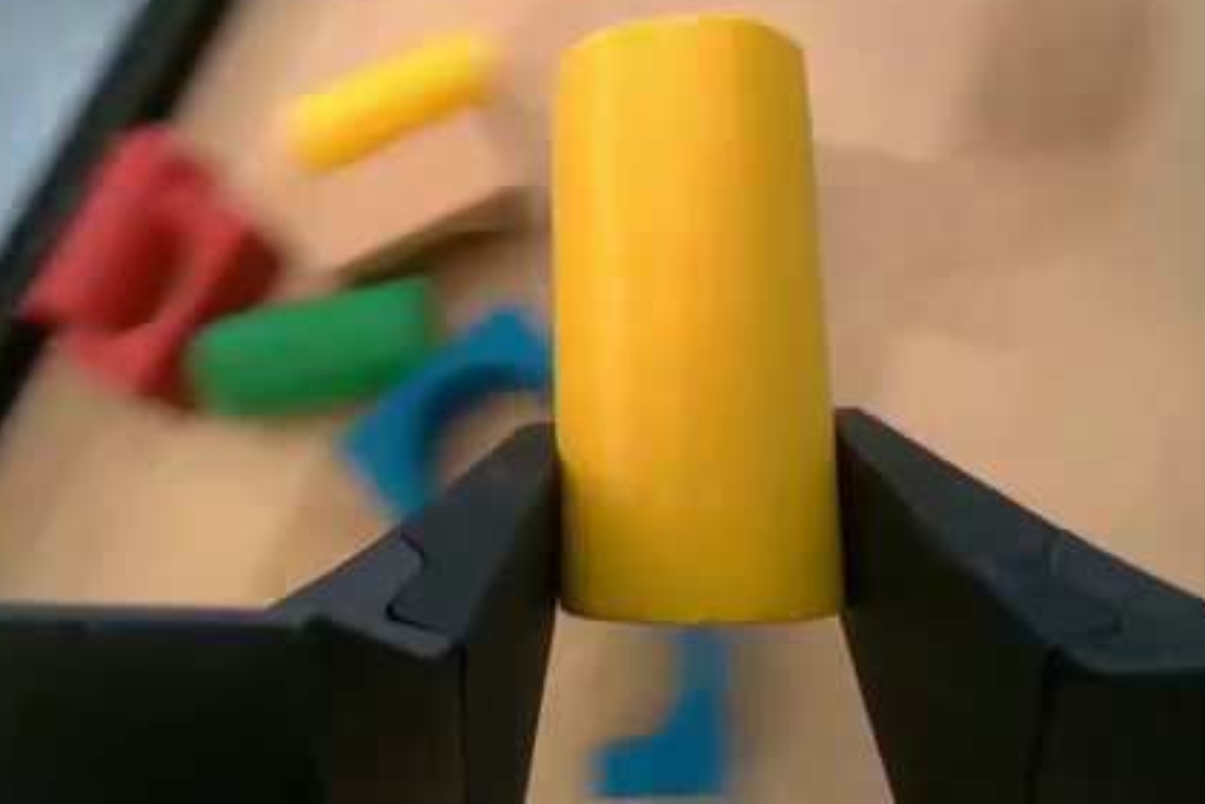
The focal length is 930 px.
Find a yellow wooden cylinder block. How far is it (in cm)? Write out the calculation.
Position in the image: (691, 319)
Edge pixels: (676, 19), (704, 622)
Apparent size = √((704 − 676)² + (622 − 19)²) = 604 px
Physical size ≈ 5.9 cm
Depth = focal length × physical size ÷ apparent size = 930 × 5.9 ÷ 604 = 9.1 cm
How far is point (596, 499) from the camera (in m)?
0.09
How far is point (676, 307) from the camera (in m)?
0.09
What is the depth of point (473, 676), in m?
0.06
